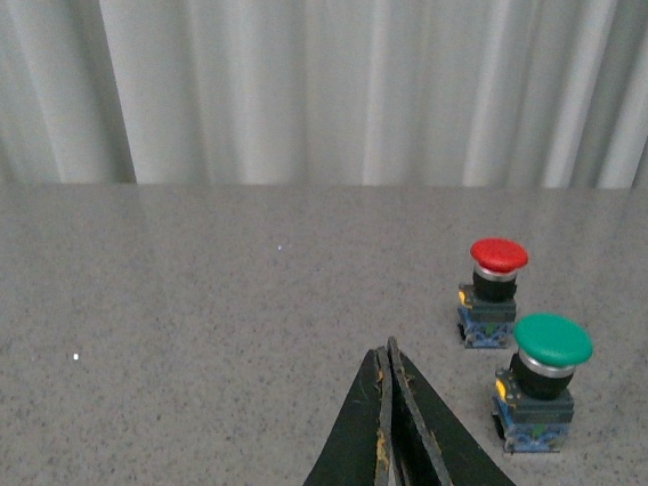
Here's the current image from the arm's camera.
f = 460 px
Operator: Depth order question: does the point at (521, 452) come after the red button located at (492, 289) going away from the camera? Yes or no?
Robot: no
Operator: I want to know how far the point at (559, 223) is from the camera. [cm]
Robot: 54 centimeters
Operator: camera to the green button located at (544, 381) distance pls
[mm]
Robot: 230 millimeters
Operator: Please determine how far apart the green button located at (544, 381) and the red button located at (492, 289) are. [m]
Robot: 0.09 meters
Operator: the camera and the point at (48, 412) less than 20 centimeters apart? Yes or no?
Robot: no
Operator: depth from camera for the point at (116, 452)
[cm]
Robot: 26 centimeters
